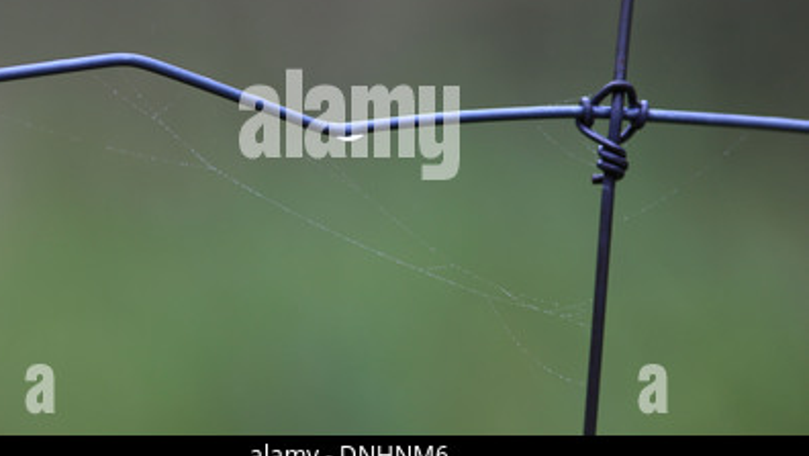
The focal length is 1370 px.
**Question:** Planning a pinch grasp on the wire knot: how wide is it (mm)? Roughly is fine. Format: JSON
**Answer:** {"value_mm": 13}

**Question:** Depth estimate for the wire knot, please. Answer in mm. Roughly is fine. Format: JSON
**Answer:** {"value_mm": 263}

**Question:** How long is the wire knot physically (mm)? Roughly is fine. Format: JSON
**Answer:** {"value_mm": 20}

